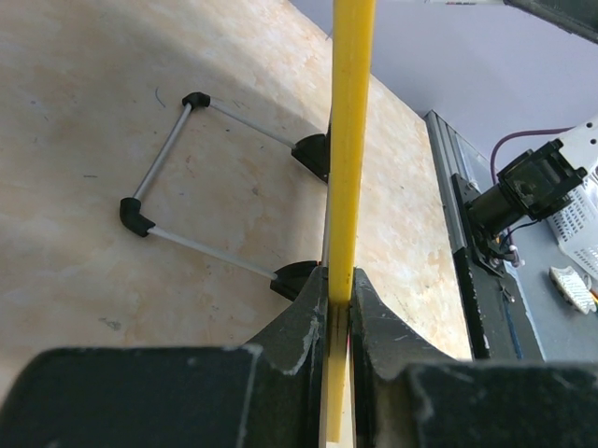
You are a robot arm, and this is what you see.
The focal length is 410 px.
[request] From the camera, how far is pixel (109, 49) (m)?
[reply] 0.314
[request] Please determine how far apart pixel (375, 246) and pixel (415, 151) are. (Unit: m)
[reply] 0.282
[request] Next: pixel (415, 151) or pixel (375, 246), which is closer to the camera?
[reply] pixel (375, 246)
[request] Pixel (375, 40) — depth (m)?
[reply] 0.726
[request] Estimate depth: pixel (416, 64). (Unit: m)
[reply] 0.744
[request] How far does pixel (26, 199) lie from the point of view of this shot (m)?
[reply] 0.213
